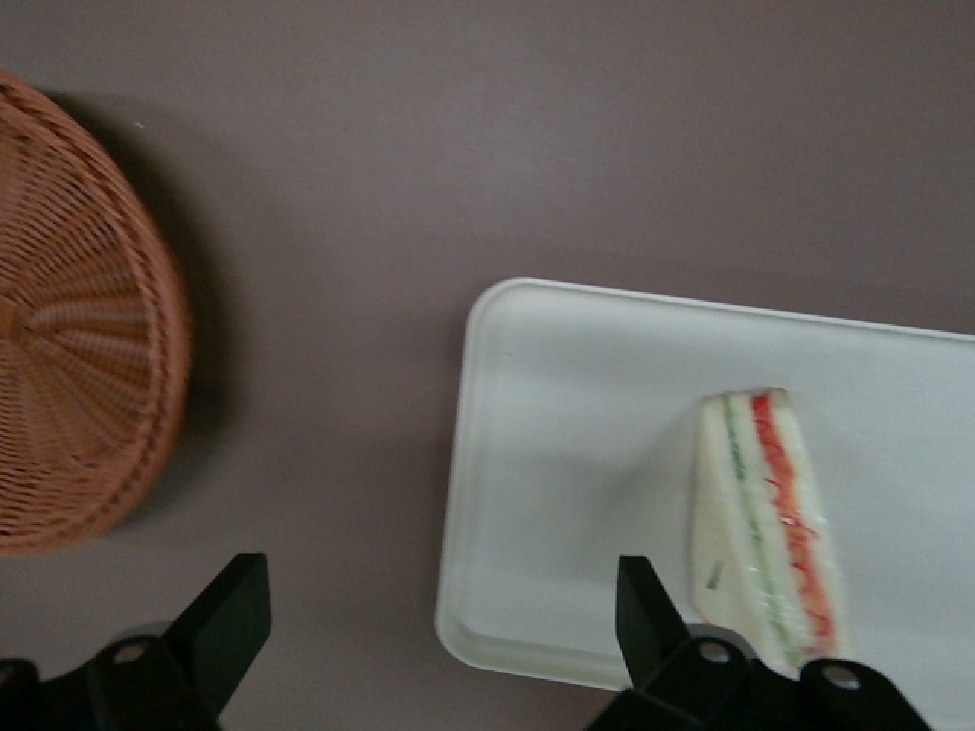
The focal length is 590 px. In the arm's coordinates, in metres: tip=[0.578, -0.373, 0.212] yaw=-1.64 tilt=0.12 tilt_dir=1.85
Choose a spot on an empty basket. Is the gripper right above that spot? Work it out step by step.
Empty basket: at (76, 396)
Where the gripper would land: (507, 389)
Gap right in the image ≈ -0.278 m
Gap up in the image ≈ -0.004 m
Image right, in the arm's axes = (cos(yaw), sin(yaw)) = (cos(-1.64), sin(-1.64)) = (-0.069, -0.998)
Image up, in the arm's axes = (-sin(yaw), cos(yaw)) = (0.998, -0.069)
Move = gap right · image right + gap up · image up = -0.278 · (-0.069, -0.998) + (-0.004) · (0.998, -0.069) = (0.015, 0.278) m
New position = tip + move = (0.578, -0.373) + (0.015, 0.278) = (0.593, -0.095) m
Length of the move = √(0.015² + 0.278²) = 0.278 m
Lined up (within 0.02 m)? 0.278 ≥ 0.02, so no
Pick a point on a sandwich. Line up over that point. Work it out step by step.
Sandwich: at (770, 526)
Where the gripper would land: (507, 389)
Gap right in the image ≈ 0.140 m
Gap up in the image ≈ -0.055 m
Image right, in the arm's axes = (cos(yaw), sin(yaw)) = (cos(-1.64), sin(-1.64)) = (-0.069, -0.998)
Image up, in the arm's axes = (-sin(yaw), cos(yaw)) = (0.998, -0.069)
Move = gap right · image right + gap up · image up = 0.140 · (-0.069, -0.998) + (-0.055) · (0.998, -0.069) = (-0.065, -0.136) m
New position = tip + move = (0.578, -0.373) + (-0.065, -0.136) = (0.513, -0.509) m
Length of the move = √((-0.065)² + (-0.136)²) = 0.151 m
Lined up already (within 0.02 m)? 0.151 ≥ 0.02, so no
